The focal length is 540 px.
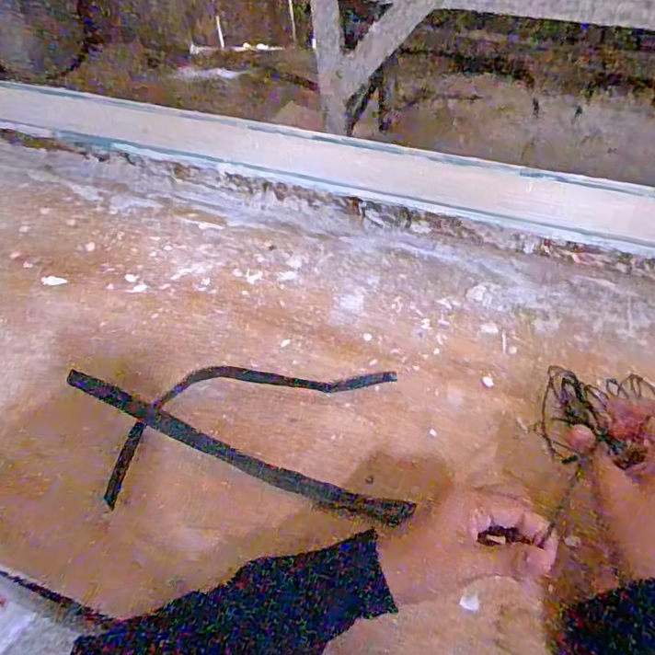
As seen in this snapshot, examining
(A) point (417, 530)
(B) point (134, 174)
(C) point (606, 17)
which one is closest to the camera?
(A) point (417, 530)

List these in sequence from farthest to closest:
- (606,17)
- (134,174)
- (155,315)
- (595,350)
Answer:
(606,17)
(134,174)
(155,315)
(595,350)

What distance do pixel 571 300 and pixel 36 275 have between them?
0.617 m

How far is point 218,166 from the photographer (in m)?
0.703

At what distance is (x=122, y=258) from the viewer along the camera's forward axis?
2.182ft

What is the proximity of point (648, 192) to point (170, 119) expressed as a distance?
635 millimetres

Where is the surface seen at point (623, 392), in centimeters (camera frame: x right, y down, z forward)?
(26.7, 5.9, 49.0)

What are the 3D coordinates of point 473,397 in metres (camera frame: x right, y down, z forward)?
(0.138, 0.067, 0.514)

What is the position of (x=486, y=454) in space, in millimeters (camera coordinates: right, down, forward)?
(138, 111, 472)

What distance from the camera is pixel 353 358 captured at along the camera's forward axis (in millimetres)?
550

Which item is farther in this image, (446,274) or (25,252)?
(25,252)

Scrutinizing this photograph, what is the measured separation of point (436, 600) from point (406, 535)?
0.167 feet

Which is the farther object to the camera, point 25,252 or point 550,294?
point 25,252

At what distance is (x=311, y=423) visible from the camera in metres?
0.507

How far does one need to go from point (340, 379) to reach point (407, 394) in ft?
0.217

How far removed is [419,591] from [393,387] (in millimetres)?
184

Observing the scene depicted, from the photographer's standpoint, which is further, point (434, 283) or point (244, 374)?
point (434, 283)

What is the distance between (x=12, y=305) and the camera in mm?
623

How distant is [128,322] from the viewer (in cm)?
59.9

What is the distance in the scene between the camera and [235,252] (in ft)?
2.177

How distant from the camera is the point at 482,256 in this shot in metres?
0.622

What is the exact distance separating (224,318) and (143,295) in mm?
107

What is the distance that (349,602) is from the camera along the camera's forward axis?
399mm
